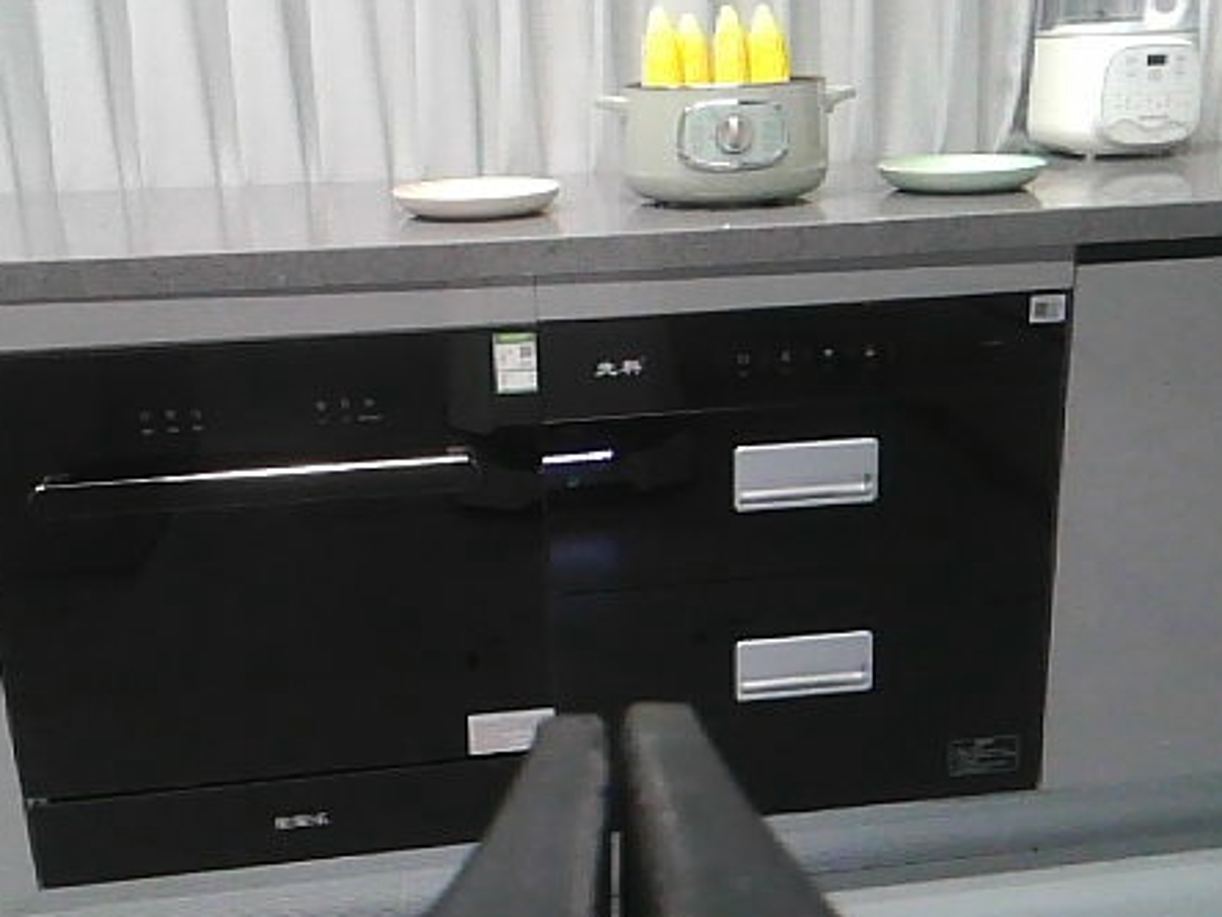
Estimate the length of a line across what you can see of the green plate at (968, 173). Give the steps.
True span: about 17.8 cm
Edges: (882, 173), (1038, 173)
Apparent span = 1038 - 882 = 156 px
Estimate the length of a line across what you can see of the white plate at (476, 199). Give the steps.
True span: about 17.9 cm
Edges: (394, 199), (554, 199)
Apparent span = 554 - 394 = 160 px
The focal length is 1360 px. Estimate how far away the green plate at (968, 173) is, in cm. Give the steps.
Distance = focal length * true span / apparent span = 1360 * 17.8 / 156 = 155.2 cm
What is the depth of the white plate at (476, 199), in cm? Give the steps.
Distance = focal length * true span / apparent span = 1360 * 17.9 / 160 = 152.1 cm
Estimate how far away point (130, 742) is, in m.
1.505
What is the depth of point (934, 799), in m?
1.685
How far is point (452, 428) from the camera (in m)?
1.452
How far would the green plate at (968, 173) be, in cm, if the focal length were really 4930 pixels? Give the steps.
Distance = focal length * true span / apparent span = 4930 * 17.8 / 156 = 562.5 cm
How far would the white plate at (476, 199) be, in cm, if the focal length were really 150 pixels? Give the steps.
Distance = focal length * true span / apparent span = 150 * 17.9 / 160 = 16.8 cm
